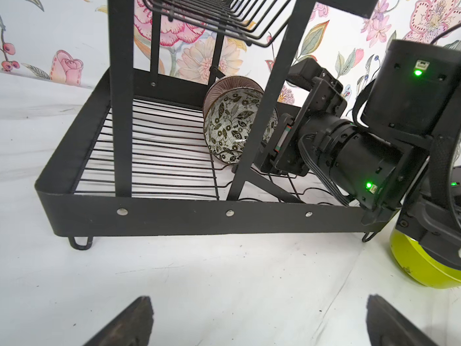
L/R offset to the lime green bowl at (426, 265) from the tips? right: 218 mm
Advance the TCP 90 mm along its approach direction: would it remain short of the lime green bowl? yes
